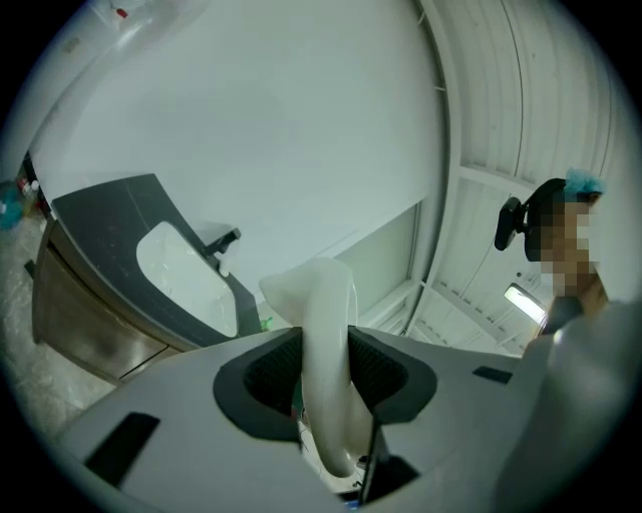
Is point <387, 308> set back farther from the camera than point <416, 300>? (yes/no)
no
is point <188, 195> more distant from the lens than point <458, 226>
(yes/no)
no
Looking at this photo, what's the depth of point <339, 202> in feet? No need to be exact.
approx. 3ft
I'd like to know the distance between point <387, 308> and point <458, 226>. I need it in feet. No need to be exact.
approx. 5ft
